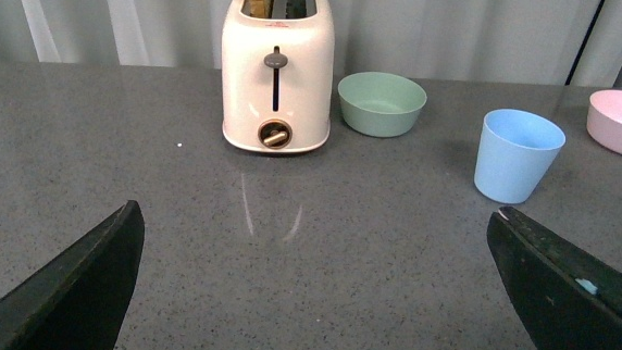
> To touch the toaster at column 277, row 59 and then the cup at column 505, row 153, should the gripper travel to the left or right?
right
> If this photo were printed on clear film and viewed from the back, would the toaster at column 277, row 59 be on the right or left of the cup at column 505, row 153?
right
